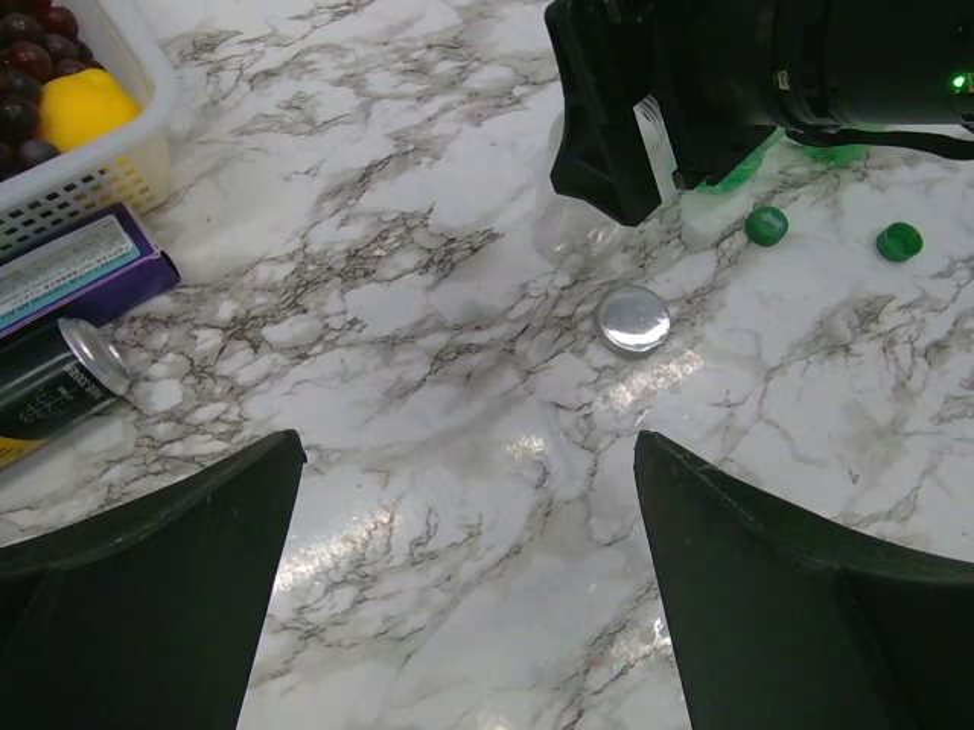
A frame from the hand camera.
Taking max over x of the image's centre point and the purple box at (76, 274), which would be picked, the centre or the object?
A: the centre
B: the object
A

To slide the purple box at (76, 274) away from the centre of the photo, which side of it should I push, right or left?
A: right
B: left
A

